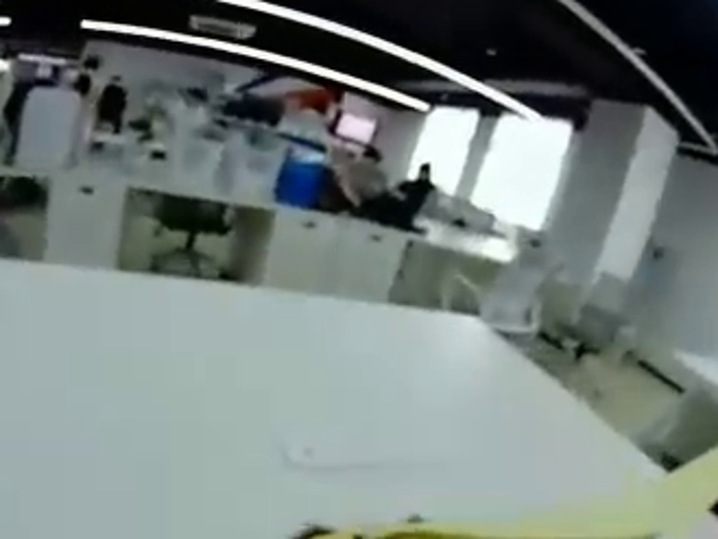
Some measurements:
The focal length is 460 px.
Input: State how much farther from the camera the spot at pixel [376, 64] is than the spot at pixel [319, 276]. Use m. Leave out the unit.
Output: 3.71
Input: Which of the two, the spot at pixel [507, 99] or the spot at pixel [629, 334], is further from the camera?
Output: spot at pixel [507, 99]
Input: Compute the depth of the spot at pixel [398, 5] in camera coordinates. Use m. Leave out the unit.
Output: 4.06
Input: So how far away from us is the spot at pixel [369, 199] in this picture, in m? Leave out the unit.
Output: 2.90
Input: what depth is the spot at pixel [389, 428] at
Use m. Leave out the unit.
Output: 0.65
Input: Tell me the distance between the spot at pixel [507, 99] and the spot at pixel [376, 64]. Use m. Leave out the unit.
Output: 1.91
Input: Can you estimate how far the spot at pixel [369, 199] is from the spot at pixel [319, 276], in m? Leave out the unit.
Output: 0.65
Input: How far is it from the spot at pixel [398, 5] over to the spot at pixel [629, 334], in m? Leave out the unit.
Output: 3.66
